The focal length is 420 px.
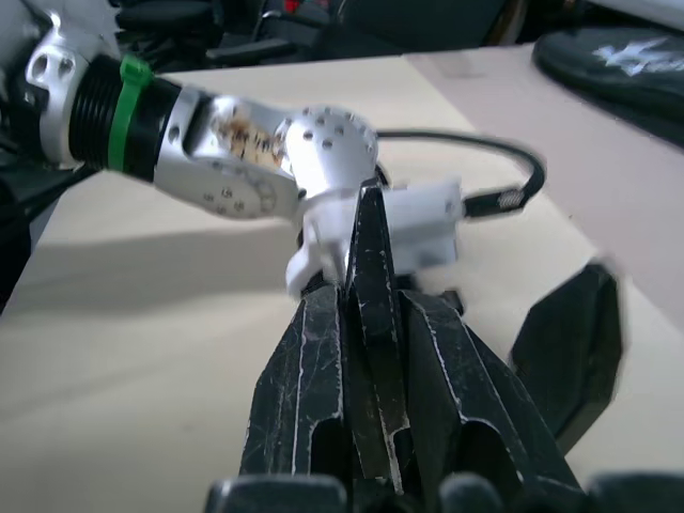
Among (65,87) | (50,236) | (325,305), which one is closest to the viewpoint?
(325,305)

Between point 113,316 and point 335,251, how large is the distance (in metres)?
0.159

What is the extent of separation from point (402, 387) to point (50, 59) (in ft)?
0.683

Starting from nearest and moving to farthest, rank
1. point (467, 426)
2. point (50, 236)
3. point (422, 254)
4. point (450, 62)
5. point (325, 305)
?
point (467, 426), point (325, 305), point (422, 254), point (50, 236), point (450, 62)

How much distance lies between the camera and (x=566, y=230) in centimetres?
30.1

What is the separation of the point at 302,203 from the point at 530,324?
0.133 metres

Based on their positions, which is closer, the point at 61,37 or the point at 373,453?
the point at 373,453

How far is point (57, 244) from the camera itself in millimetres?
288

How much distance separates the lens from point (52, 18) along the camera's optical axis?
195mm

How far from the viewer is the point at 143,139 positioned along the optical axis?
7.93 inches

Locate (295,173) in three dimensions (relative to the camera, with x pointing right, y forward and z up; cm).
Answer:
(-2.4, 21.1, 3.9)

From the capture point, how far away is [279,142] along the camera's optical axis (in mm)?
217

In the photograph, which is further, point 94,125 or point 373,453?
point 94,125

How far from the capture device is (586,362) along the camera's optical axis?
8.8 cm

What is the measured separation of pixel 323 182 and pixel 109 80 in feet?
0.361

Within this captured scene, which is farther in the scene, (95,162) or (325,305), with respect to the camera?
(95,162)

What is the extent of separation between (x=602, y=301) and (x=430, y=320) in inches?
1.51

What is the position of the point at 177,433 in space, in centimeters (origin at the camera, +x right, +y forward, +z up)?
(-7.4, 18.8, -8.1)

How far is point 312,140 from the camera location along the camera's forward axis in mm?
212

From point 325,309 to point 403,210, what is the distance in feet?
0.210

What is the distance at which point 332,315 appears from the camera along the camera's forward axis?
0.077 metres

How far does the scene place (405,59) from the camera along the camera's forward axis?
615 mm

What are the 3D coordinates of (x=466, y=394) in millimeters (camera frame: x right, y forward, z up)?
(18, 61, -21)
